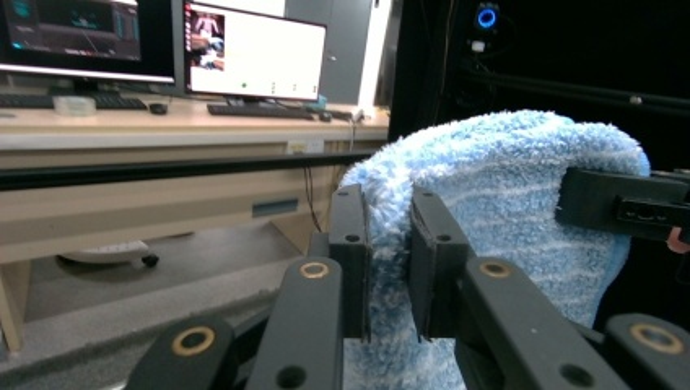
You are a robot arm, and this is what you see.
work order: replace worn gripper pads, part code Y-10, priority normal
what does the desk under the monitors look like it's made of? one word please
wood
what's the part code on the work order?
the part code is Y-10.
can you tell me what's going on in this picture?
a dark gripper is up against a fluffy striped towel that another gripper seems to be holding on the right, with a desk and two computer monitors in the background.
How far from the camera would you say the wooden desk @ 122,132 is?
Approximately 1.05 metres.
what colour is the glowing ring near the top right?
bright blue
